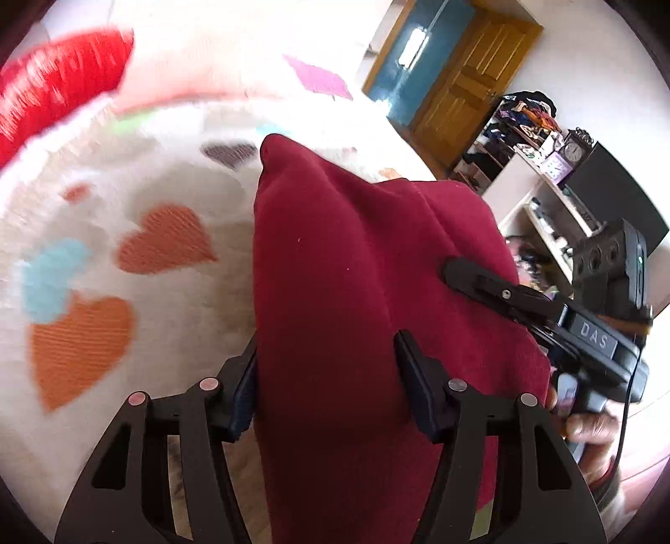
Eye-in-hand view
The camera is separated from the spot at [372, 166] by 0.403 meters.
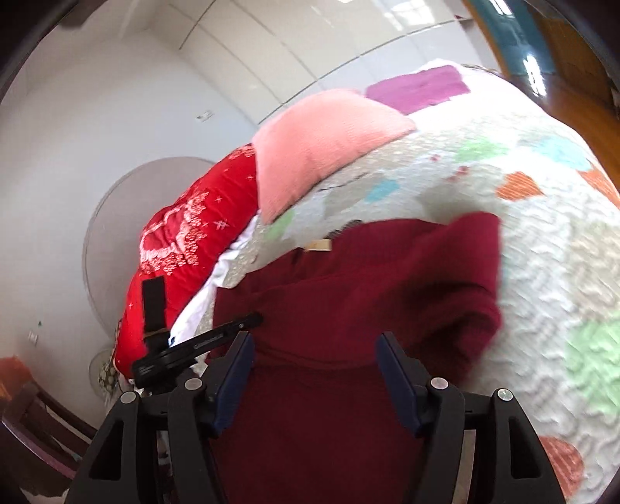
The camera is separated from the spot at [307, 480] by 0.146 meters.
